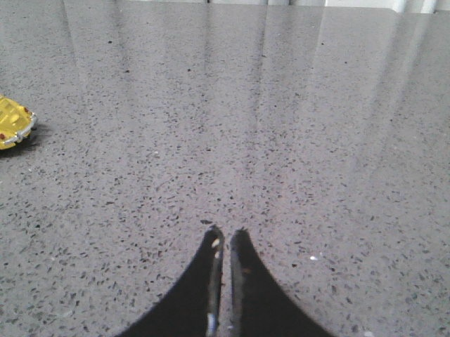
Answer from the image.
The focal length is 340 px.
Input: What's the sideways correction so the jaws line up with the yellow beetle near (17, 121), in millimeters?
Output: left by 136 millimeters
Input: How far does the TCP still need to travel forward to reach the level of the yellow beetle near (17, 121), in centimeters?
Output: 12.5 centimeters
